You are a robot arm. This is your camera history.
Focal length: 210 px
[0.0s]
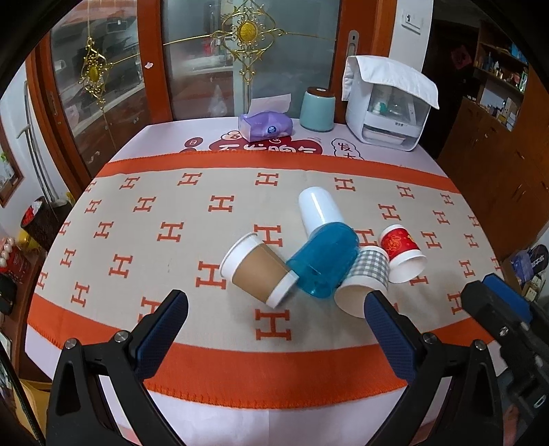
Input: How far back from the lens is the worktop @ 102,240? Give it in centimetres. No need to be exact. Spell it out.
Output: Thirty-two centimetres.
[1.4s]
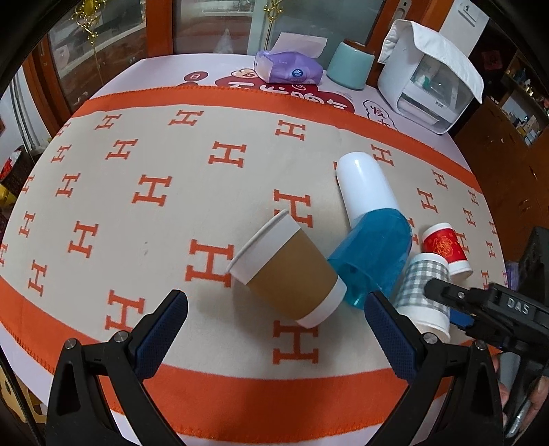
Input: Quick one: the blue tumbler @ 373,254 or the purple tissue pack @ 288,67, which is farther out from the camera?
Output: The purple tissue pack.
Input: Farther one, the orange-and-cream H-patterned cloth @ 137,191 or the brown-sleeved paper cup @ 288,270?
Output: The orange-and-cream H-patterned cloth.
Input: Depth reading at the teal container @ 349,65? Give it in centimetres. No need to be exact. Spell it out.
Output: Thirty-nine centimetres.
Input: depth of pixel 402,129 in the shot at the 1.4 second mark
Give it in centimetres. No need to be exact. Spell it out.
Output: Forty-one centimetres.
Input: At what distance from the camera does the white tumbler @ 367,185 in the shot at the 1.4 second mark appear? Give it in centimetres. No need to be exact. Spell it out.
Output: Twenty-two centimetres.
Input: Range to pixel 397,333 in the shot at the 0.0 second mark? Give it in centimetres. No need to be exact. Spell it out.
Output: Seven centimetres.
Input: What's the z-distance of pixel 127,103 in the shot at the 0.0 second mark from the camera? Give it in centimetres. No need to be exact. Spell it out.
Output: One hundred seventeen centimetres.
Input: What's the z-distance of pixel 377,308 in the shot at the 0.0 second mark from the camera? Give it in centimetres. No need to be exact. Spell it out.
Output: Nine centimetres.
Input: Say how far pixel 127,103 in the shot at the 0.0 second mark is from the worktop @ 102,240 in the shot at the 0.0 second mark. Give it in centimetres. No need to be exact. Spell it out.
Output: One hundred sixty-one centimetres.
